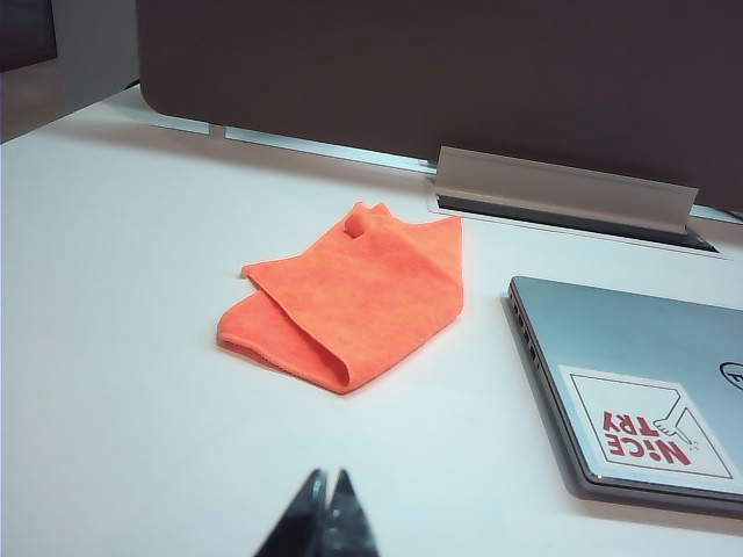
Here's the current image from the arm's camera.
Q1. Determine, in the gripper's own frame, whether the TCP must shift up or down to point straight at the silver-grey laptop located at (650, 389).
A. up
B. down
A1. B.

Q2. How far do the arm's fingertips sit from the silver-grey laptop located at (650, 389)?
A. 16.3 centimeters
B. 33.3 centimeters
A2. B.

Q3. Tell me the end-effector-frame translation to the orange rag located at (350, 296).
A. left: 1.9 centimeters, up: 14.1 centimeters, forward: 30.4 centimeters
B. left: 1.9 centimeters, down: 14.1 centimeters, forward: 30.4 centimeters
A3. B.

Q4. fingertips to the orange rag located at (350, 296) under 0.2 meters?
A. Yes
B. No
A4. B.

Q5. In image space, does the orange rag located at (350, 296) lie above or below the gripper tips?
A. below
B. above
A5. B.

